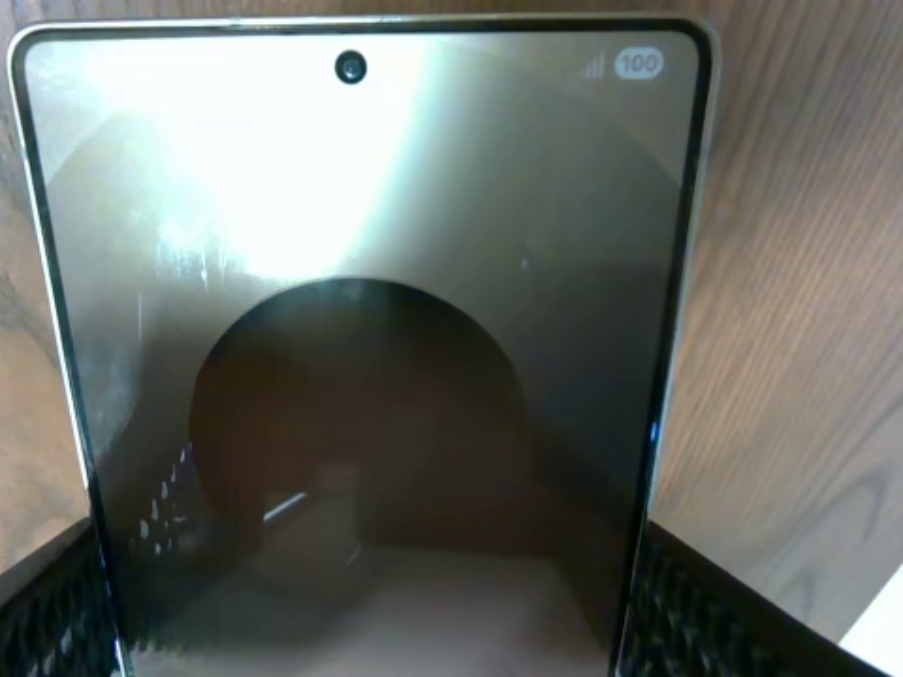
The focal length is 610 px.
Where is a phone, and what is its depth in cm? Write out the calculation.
Position in the image: (365, 209)
Edge pixels: (59, 345), (672, 345)
Size in pixels = 672 - 59 = 613 px
Actual size ≈ 8.0 cm
Depth = focal length * actual size / size in pixels = 610 * 8.0 / 613 = 8.0 cm
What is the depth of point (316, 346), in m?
0.079
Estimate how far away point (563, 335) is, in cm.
7.9
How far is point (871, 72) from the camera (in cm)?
22.1
